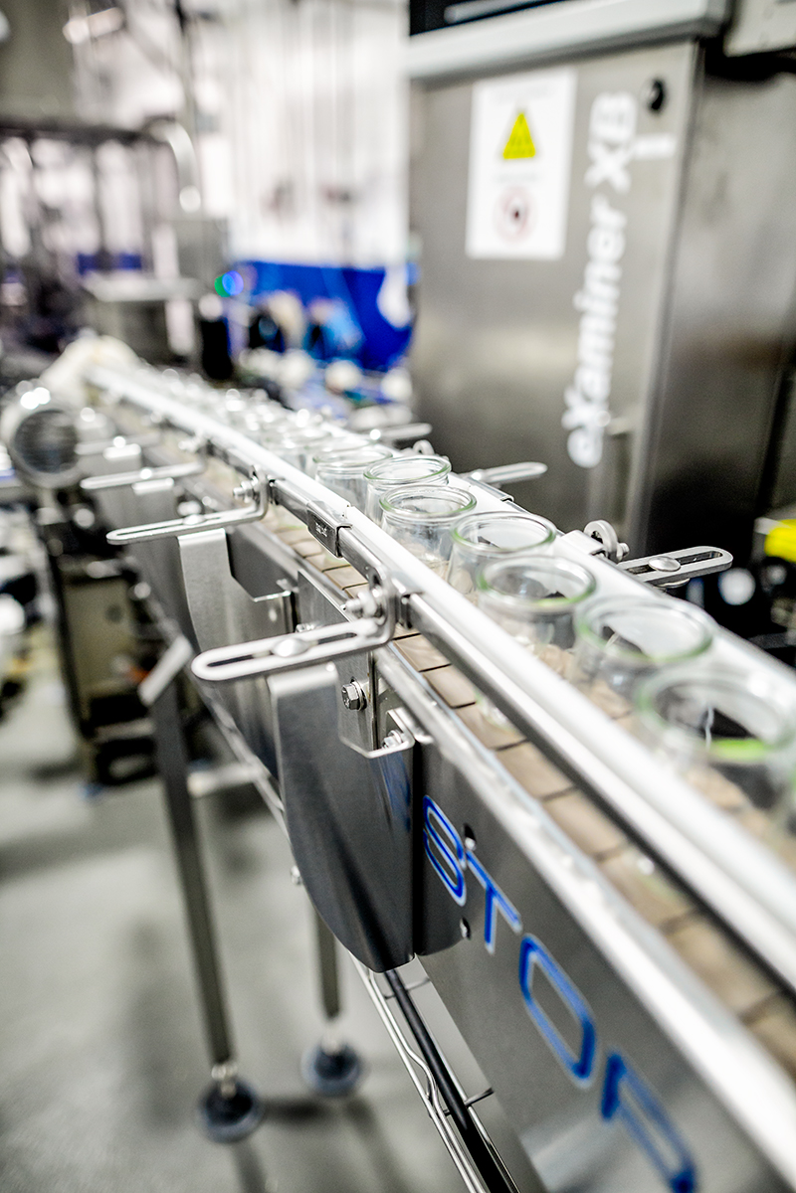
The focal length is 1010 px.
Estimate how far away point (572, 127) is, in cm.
131.0
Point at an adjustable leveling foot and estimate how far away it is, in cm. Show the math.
Position in the image: (229, 1106)
Edges: (227, 1064), (231, 1141)
Size in pixels = √((231 - 227)² + (1141 - 1064)²) = 77 px
Actual size ≈ 10.0 cm
Depth = focal length × actual size / size in pixels = 1010 × 10.0 / 77 = 131.2 cm
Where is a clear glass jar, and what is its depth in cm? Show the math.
Position in the image: (634, 644)
Edges: (572, 675), (701, 612)
Size in pixels = √((701 - 572)² + (675 - 612)²) = 144 px
Actual size ≈ 8.9 cm
Depth = focal length × actual size / size in pixels = 1010 × 8.9 / 144 = 62.4 cm
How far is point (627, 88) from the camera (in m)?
1.23
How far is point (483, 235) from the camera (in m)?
1.49
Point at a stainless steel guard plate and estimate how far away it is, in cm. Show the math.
Position in the image: (345, 819)
Edges: (299, 672), (390, 967)
Size in pixels = √((390 - 299)² + (967 - 672)²) = 309 px
Actual size ≈ 21.0 cm
Depth = focal length × actual size / size in pixels = 1010 × 21.0 / 309 = 68.6 cm
